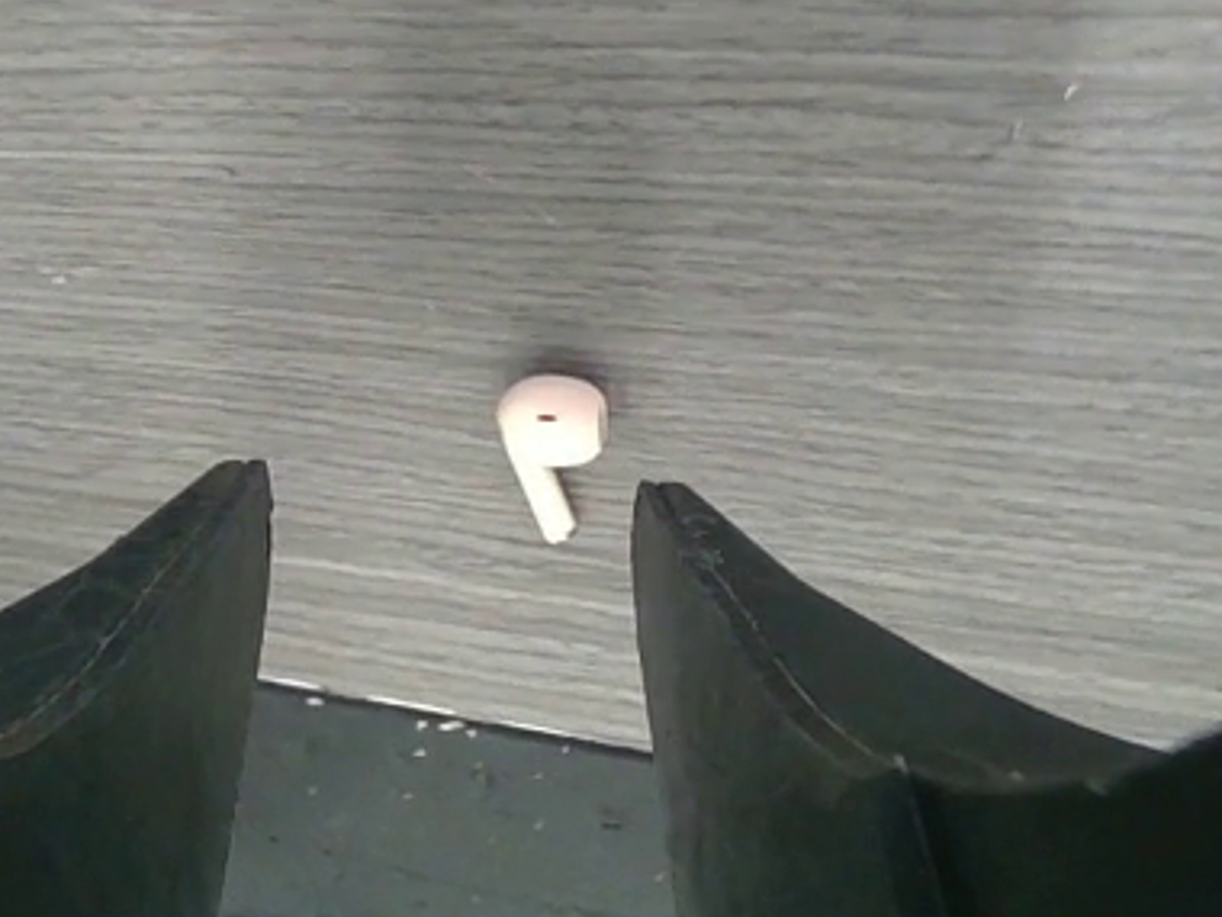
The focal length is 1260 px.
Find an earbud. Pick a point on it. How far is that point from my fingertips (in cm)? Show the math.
Where the fingertips would meet: at (447, 520), depth ≈ 14.9 cm
Earbud: at (548, 442), depth ≈ 20.5 cm
Forward = object depth − fingertip depth = 20.5 − 14.9 = 5.6 cm
Right of the fingertips ≈ 1.5 cm
Down from the fingertips ≈ -0.6 cm
Total distance = √(forward² + right² + down²) = √(5.6² + 1.5² + (-0.6)²) = 5.8 cm
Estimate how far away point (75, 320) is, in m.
0.237
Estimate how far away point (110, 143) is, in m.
0.222
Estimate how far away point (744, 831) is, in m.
0.092
